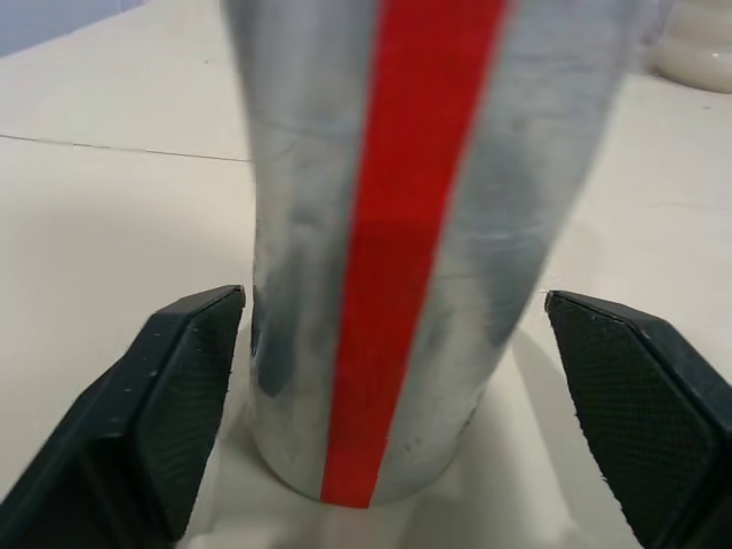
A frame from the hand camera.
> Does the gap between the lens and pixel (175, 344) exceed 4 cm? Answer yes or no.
yes
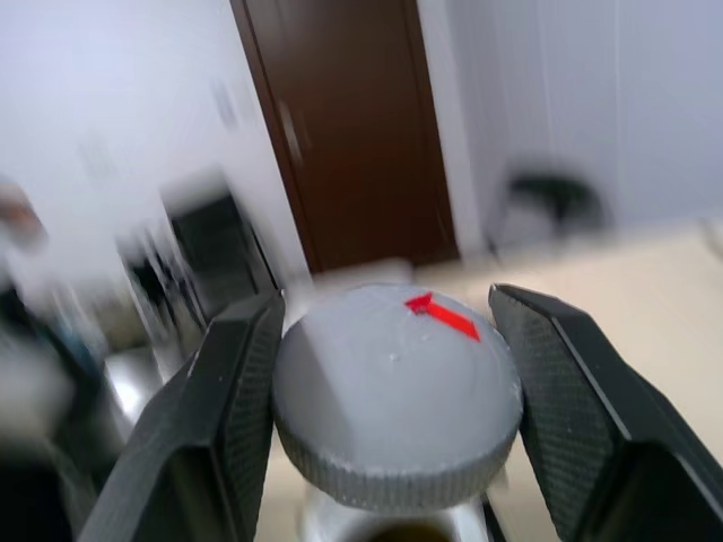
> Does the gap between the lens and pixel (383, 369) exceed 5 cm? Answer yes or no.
yes
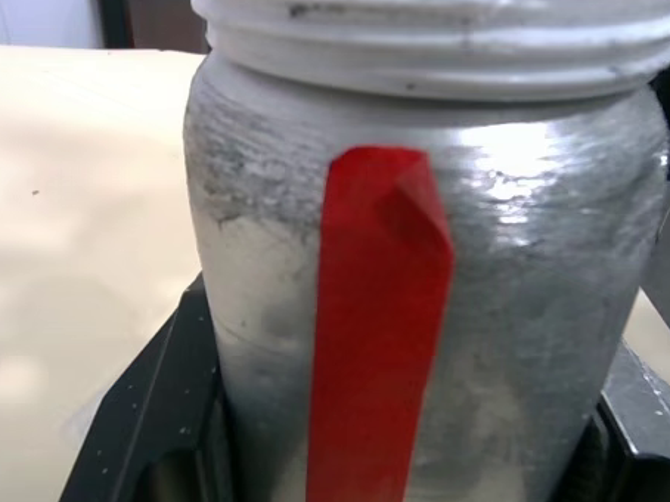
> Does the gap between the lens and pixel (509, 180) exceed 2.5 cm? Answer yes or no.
yes
